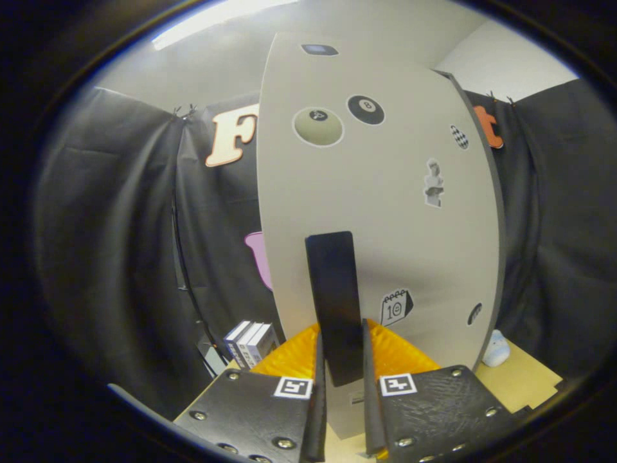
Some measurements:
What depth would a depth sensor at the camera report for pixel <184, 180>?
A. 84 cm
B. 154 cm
A.
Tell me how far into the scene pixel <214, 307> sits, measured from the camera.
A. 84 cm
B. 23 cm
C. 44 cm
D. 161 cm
A.
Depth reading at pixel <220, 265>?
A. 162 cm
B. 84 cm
B.
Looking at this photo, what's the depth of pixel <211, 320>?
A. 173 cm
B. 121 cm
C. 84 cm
C.
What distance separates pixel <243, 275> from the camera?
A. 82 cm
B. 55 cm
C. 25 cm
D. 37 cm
A.
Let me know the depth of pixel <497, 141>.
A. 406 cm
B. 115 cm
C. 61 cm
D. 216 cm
C.
